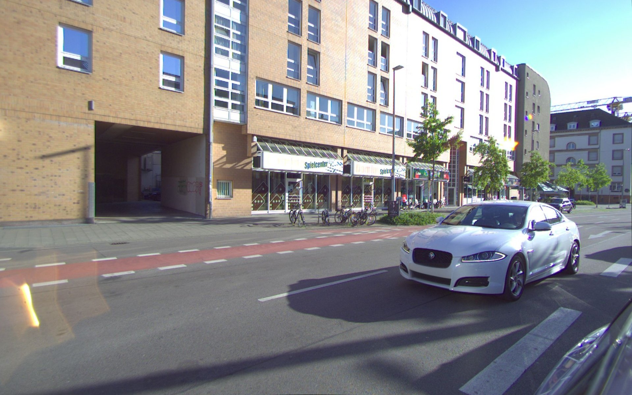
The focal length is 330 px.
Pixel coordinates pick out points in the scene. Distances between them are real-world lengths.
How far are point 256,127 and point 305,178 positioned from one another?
5434 mm

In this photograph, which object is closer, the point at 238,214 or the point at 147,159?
the point at 238,214

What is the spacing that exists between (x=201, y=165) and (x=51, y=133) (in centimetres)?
650

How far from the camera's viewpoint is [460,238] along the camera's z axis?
5065 millimetres

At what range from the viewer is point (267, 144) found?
19.7 metres

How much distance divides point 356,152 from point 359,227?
14.3m

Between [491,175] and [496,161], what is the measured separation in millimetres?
1310

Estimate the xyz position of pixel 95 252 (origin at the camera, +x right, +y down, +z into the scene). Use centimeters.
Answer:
(-562, 147, 847)

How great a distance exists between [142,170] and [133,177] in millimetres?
6365

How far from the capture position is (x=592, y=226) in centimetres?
1702

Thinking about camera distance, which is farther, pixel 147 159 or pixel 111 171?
pixel 147 159

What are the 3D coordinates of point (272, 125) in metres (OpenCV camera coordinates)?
(-2.42, -3.98, 19.88)

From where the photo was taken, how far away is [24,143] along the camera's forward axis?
12615 millimetres

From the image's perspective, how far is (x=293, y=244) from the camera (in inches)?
397

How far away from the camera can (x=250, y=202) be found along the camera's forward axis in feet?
65.0

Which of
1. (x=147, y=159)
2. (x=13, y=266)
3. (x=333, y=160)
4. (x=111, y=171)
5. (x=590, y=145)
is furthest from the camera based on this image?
(x=590, y=145)

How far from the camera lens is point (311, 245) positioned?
9.93 m

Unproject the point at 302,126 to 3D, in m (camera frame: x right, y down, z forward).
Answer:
(-0.57, -4.26, 21.42)

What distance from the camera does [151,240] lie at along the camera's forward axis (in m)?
10.8

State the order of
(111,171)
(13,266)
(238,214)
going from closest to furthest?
(13,266) < (238,214) < (111,171)

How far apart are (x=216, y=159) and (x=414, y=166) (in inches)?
709

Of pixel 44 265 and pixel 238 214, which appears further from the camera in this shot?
pixel 238 214

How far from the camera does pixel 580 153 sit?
69766mm
